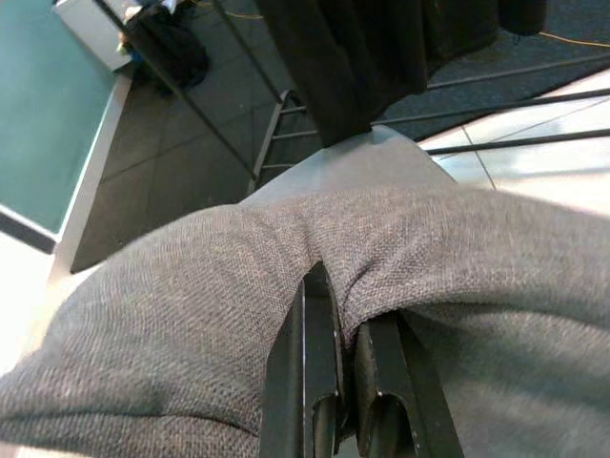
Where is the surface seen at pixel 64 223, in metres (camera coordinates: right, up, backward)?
(-0.874, -0.007, -1.390)

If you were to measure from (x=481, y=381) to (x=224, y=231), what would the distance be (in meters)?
0.087

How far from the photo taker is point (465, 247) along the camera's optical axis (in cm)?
8.7

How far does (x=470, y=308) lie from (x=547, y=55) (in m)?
1.115

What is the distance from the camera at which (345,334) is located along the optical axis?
84 mm

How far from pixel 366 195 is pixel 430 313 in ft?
0.158

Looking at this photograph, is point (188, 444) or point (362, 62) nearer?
point (188, 444)

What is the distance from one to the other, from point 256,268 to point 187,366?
3.6 cm

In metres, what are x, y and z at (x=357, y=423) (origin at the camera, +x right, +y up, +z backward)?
(0.009, -0.037, -0.071)

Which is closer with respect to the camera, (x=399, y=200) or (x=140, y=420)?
(x=140, y=420)

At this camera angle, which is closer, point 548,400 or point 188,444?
point 188,444

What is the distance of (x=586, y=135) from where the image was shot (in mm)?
766

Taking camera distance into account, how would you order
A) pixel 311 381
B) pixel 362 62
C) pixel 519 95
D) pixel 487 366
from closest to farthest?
1. pixel 311 381
2. pixel 487 366
3. pixel 362 62
4. pixel 519 95

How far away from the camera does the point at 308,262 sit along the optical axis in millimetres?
110

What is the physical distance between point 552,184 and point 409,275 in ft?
2.953

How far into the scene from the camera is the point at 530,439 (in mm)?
102

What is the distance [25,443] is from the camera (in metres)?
0.073

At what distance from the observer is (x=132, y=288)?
10.4 cm

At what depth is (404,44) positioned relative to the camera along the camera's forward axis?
1.620 ft

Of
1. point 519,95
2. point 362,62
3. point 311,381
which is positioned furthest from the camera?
point 519,95

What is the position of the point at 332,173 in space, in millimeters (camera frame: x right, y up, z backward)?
(39, 75, -601)

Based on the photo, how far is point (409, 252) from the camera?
0.286 ft

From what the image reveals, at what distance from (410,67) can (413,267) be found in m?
0.502
